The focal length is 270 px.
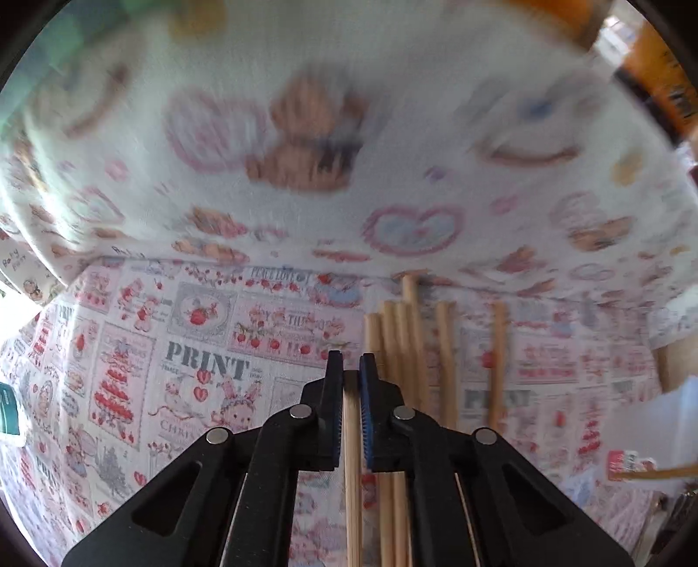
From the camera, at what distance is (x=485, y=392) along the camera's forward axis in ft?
0.443

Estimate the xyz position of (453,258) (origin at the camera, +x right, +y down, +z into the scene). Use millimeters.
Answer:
(51, -15, 121)

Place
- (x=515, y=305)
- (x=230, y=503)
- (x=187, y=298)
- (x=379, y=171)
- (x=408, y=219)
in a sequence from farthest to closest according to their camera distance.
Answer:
(x=515, y=305) > (x=187, y=298) > (x=408, y=219) > (x=379, y=171) > (x=230, y=503)

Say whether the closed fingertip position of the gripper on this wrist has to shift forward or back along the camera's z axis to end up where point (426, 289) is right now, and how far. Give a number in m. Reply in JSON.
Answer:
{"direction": "forward", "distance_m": 0.023}

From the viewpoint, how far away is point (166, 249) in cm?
13.6

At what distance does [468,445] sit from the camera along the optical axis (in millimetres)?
63

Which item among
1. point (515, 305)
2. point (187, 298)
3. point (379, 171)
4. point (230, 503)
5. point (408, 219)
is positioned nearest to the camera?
point (230, 503)

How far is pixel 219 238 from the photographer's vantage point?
0.124 meters

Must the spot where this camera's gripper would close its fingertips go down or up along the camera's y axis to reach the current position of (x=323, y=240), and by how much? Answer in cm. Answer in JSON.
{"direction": "up", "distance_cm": 5.7}

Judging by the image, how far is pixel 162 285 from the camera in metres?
0.140

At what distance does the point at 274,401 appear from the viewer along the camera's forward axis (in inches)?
4.90

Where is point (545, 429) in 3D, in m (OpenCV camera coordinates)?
(0.134, 0.094, 0.126)

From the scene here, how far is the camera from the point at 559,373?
141 millimetres

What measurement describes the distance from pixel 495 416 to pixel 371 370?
91 mm

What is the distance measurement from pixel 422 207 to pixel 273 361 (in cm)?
10.2

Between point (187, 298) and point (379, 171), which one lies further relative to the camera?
point (187, 298)

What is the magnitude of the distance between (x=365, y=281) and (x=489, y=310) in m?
0.083

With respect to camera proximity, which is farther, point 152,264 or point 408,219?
point 152,264

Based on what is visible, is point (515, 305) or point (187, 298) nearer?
point (187, 298)

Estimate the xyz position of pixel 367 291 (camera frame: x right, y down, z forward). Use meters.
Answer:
(0.011, 0.000, 0.150)

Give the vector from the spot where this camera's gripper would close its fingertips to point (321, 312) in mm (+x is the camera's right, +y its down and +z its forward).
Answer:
(-14, -23, 13)

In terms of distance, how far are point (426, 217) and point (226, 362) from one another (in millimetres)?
119

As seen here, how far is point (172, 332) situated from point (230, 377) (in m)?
0.046

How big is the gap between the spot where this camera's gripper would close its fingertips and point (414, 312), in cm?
4.5

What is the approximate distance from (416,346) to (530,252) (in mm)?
77

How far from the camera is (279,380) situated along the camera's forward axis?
129mm

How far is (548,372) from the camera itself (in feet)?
0.463
